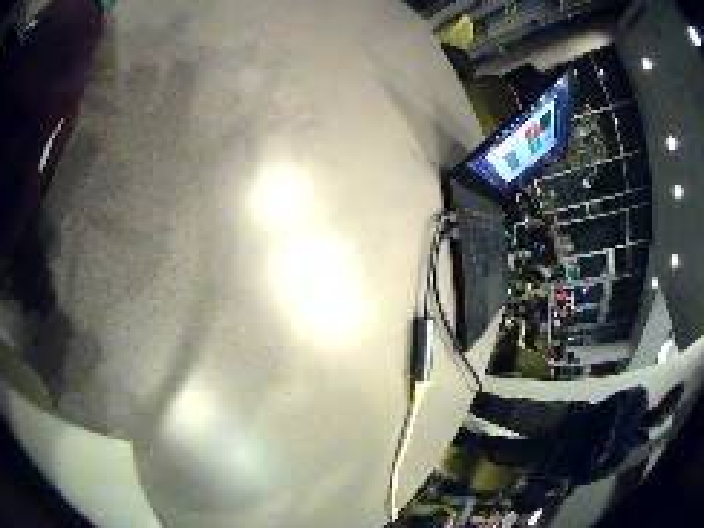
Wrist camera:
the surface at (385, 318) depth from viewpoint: 18.7 cm
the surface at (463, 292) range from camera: 27.2 cm
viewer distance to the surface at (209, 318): 9.9 cm
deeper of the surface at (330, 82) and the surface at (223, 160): the surface at (330, 82)
